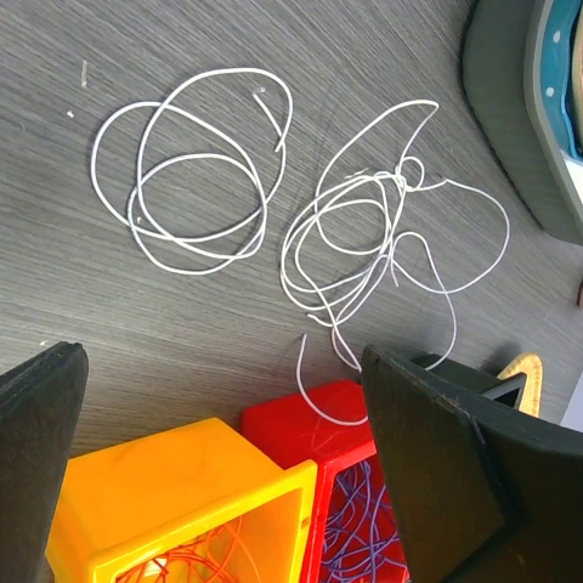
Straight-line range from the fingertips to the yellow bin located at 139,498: 10.8 cm.
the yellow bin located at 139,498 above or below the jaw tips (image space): Below.
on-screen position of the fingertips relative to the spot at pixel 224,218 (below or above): Below.
